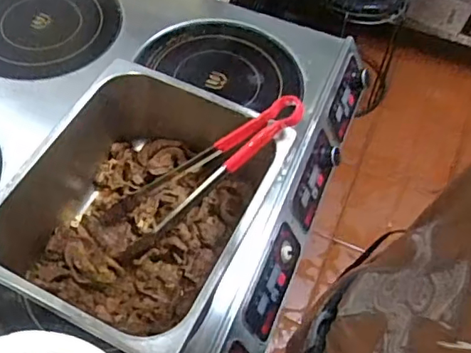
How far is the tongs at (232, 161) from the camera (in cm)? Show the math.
Edge pixels: (115, 259), (302, 103)
True span ≈ 29.7 cm
Apparent span = √((302 − 115)² + (259 − 103)²) = 244 px
Focal length ≈ 550 px
Distance from the camera = focal length × true span ÷ apparent span = 550 × 29.7 ÷ 244 = 66.9 cm
